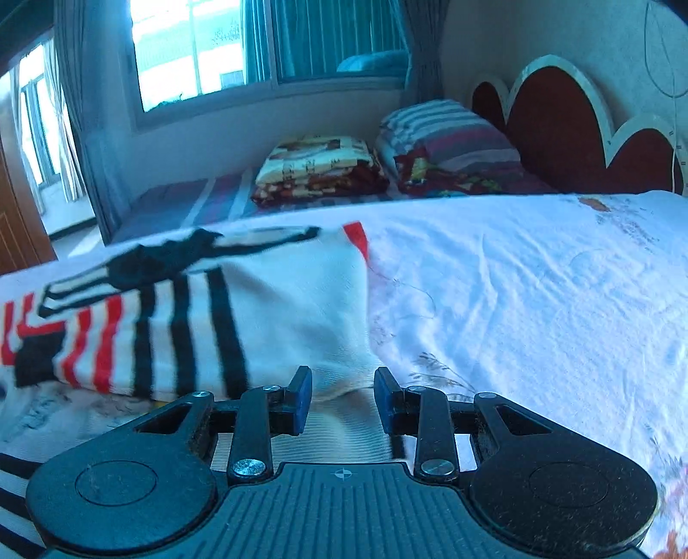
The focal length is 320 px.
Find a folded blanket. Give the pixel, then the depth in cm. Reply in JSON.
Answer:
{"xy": [318, 168], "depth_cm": 109.2}

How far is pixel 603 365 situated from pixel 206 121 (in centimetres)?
185.7

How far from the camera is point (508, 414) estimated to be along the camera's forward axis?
0.255 feet

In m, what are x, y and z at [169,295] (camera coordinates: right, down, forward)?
(-0.168, -0.003, 0.275)

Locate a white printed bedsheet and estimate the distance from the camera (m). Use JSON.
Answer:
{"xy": [538, 301], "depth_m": 0.241}

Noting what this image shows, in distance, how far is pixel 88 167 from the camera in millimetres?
1231

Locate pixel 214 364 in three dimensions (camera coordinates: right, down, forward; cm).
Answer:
(-9.1, 4.7, 21.0)

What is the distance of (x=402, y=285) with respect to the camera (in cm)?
27.6

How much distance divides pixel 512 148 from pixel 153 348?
1349mm

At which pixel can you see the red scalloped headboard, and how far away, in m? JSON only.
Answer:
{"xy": [555, 125], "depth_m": 0.998}

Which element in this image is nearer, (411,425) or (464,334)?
(411,425)

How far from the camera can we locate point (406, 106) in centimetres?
153.7

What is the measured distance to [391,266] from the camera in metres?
0.30

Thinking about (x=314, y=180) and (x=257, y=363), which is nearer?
(x=257, y=363)

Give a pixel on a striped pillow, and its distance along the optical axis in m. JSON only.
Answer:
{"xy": [447, 138], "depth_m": 1.093}

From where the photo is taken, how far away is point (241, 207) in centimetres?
117.7

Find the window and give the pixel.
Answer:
[267, 47]

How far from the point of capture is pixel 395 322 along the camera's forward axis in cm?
24.0

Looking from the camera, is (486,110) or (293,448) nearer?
(293,448)

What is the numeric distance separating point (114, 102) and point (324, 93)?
1.21 metres

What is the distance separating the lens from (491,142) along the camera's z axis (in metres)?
1.06

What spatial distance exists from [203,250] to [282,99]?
1501 millimetres
